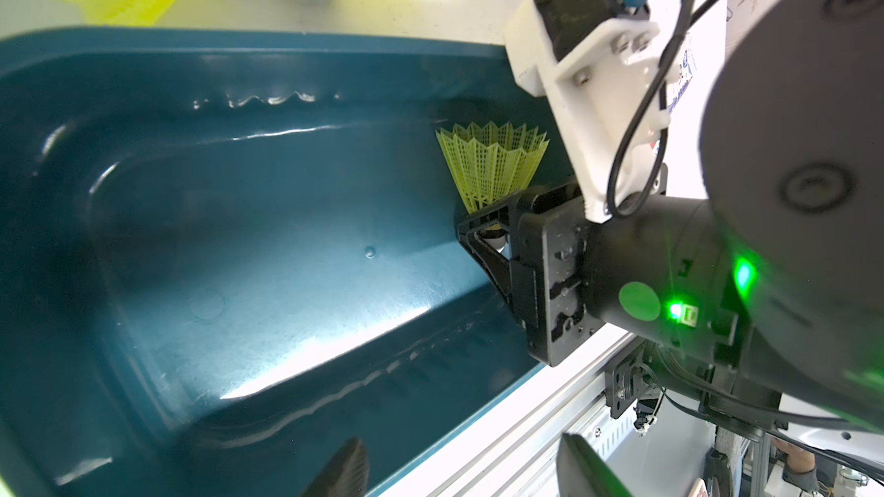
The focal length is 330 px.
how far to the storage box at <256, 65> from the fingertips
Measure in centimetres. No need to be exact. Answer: It measures 13 cm.
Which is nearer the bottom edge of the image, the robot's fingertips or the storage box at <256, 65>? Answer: The robot's fingertips are nearer the bottom of the image than the storage box at <256, 65>.
